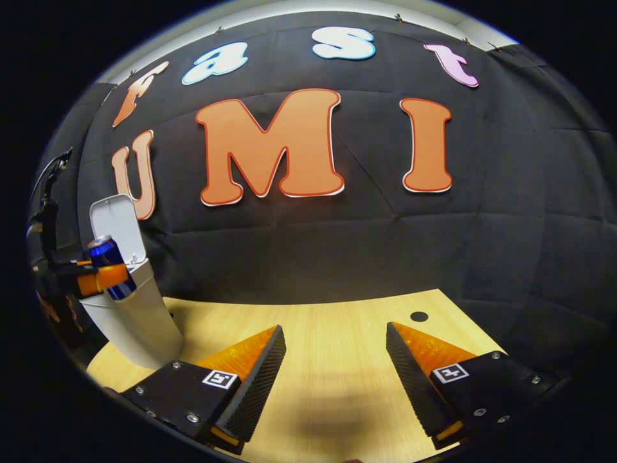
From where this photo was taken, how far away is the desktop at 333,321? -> About 60.2 centimeters.
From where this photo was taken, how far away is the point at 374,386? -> About 32.8 centimeters.
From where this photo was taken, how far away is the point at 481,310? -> About 72.3 centimeters.
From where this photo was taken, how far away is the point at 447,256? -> About 62.6 centimeters.
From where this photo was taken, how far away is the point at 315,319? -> About 62.3 centimeters.
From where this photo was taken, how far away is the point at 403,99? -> About 44.8 centimeters.
